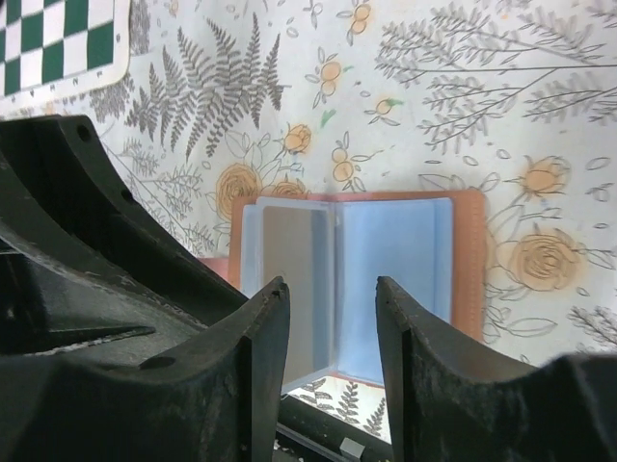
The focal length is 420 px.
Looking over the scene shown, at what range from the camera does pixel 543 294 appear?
18.3cm

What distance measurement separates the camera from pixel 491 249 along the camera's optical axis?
0.642 feet

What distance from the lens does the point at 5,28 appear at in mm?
459

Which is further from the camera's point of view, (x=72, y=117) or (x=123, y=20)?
(x=123, y=20)

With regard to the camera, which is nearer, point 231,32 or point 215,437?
point 215,437

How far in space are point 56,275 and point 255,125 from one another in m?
0.160

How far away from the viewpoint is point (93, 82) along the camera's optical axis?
1.222 ft

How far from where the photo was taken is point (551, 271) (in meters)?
0.181

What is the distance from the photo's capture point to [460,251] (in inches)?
8.01

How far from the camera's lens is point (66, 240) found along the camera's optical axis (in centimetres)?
14.9

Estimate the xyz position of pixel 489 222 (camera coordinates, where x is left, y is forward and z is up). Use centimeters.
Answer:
(-8.7, 19.6, 0.4)

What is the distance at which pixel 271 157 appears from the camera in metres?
0.268

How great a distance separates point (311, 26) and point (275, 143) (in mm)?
74

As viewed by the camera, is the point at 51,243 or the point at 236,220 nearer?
the point at 51,243

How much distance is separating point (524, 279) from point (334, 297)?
0.101 metres

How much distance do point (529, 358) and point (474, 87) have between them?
133 mm

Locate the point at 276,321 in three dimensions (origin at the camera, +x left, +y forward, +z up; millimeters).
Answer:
(9, 116, -25)

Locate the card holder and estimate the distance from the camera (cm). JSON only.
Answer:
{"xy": [468, 260], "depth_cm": 20.1}

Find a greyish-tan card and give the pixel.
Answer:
(294, 274)
